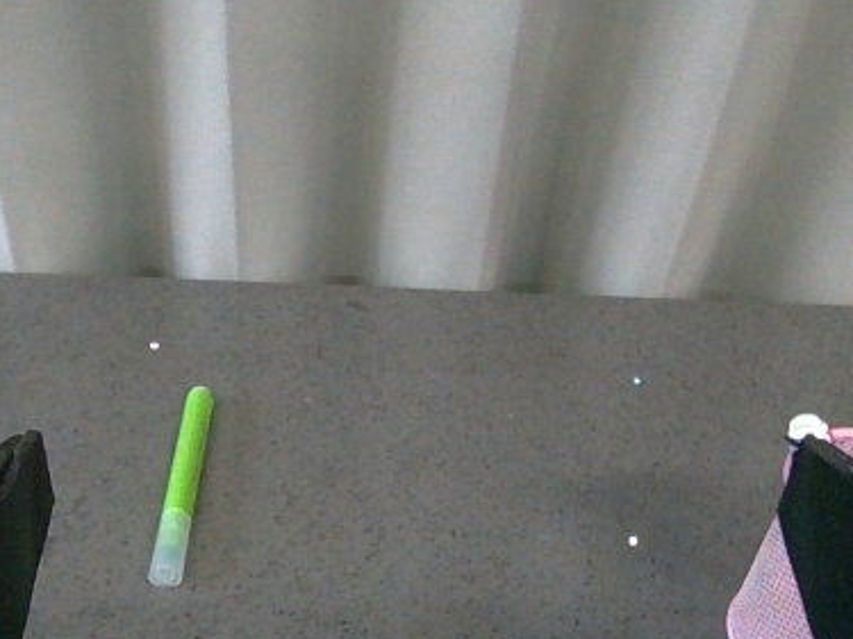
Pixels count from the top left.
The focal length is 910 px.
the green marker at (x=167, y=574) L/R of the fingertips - Left.
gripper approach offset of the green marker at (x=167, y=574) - 0.22 m.
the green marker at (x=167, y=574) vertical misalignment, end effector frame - 0.26 m down.
